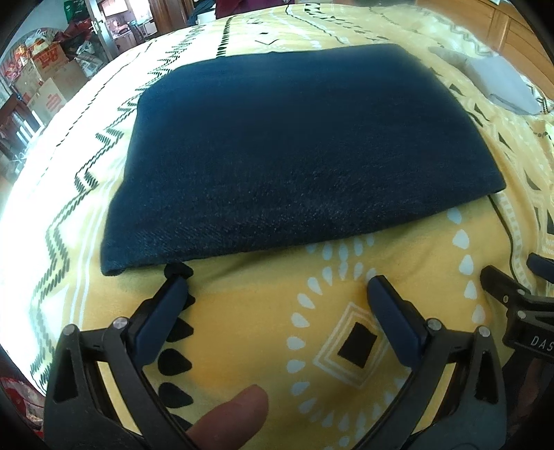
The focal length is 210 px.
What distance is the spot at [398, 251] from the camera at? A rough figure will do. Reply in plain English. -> Approximately 0.10 m.
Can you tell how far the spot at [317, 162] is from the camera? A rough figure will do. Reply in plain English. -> Roughly 0.10 m from the viewpoint.
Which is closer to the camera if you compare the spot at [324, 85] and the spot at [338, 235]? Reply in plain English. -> Going with the spot at [338, 235].
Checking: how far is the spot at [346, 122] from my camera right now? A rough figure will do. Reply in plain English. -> 0.11 m.
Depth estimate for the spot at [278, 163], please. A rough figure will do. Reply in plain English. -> Depth: 0.10 m.
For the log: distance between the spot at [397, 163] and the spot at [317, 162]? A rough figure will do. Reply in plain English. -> It comes to 0.05 m.
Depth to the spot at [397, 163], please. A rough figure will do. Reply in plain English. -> Approximately 0.10 m.
